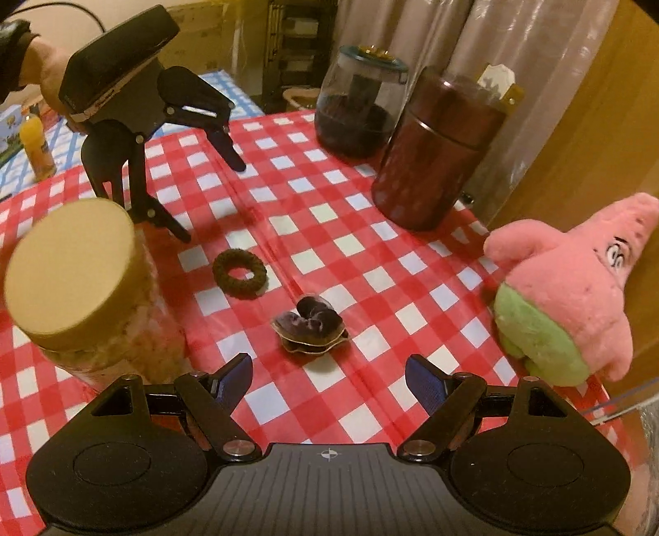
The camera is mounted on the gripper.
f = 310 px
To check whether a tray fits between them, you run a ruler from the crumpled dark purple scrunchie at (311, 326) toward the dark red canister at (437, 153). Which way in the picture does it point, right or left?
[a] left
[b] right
[b]
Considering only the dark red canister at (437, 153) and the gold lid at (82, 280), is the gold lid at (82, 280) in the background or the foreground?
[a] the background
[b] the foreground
[b]
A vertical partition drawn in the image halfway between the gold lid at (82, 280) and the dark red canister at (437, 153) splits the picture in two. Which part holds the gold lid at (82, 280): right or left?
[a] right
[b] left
[b]
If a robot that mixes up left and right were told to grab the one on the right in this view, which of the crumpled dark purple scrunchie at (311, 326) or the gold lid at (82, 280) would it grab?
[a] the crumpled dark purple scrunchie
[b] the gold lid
[b]
